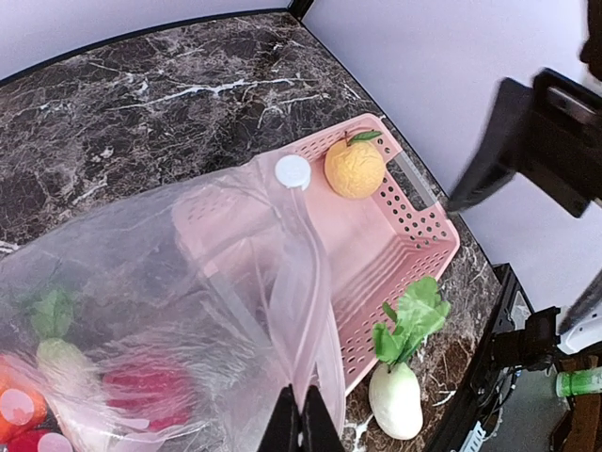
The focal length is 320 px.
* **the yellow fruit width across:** 2.9 inches
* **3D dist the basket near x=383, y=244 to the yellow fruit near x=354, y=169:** 4.7 inches
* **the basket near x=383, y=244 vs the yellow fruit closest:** the yellow fruit
